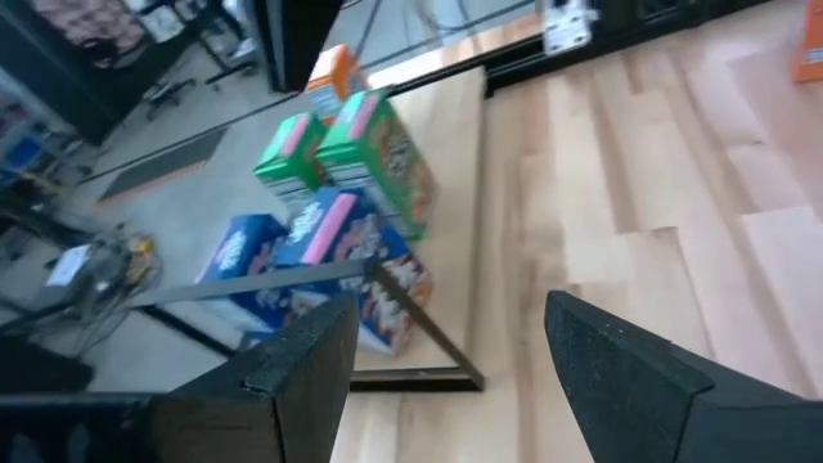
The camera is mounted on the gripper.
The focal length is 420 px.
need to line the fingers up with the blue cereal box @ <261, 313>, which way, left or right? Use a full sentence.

Horizontally, the blue cereal box @ <261, 313> is offset from the gripper to the left.

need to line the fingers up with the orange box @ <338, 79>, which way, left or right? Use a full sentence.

Horizontally, the orange box @ <338, 79> is offset from the gripper to the left.

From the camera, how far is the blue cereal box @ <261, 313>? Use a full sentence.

The blue cereal box @ <261, 313> is at a depth of 0.298 meters.

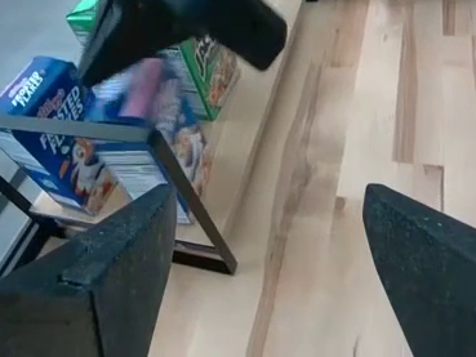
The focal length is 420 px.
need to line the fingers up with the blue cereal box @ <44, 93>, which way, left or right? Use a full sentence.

Horizontally, the blue cereal box @ <44, 93> is offset from the gripper to the left.

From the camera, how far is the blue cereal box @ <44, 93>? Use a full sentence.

The blue cereal box @ <44, 93> is at a depth of 0.300 meters.

